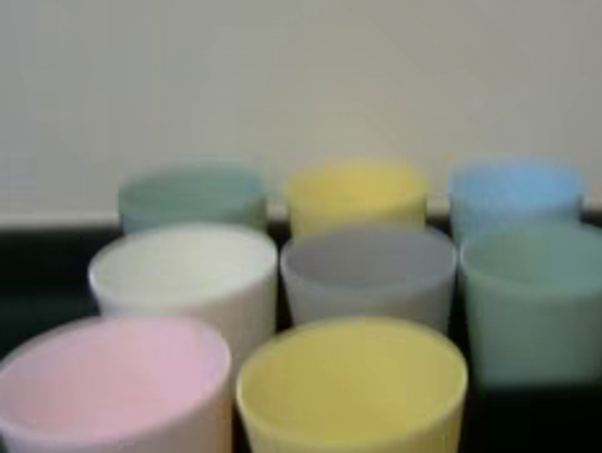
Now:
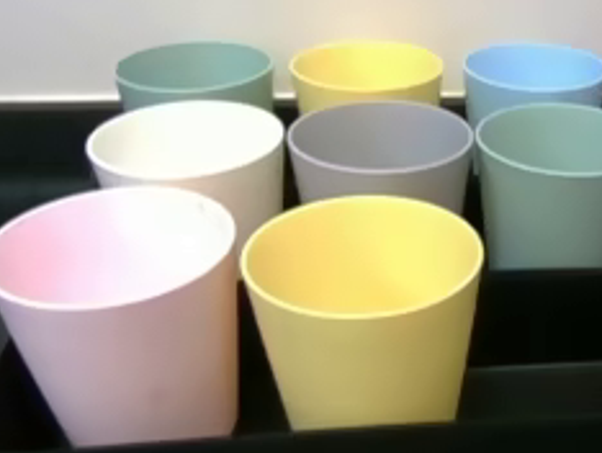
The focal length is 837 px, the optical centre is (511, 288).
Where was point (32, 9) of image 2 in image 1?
[37, 139]
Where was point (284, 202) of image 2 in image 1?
[277, 324]
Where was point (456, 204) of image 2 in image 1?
[442, 324]
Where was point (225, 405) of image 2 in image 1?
out of view
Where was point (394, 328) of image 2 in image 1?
out of view
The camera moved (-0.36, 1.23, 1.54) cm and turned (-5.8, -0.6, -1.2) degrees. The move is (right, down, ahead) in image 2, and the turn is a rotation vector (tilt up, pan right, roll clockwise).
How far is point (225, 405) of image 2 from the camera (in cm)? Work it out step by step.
In image 1: out of view, so can't triangulate
Depth by eye ~ 29.5 cm
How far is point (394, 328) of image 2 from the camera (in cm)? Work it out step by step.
In image 1: out of view, so can't triangulate
Depth by eye ~ 24.3 cm
